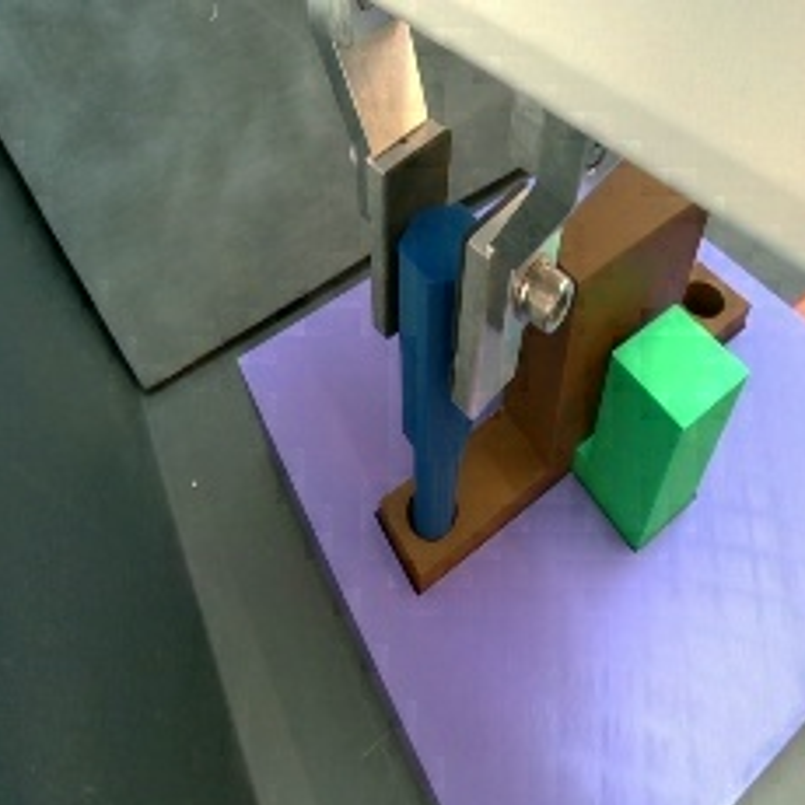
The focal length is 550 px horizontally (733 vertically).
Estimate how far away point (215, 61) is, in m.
0.336
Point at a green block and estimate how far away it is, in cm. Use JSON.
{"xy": [673, 390], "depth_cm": 17.0}
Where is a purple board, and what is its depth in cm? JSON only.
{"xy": [579, 708], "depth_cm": 18.0}
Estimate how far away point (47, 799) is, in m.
0.142
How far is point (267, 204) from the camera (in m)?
0.352
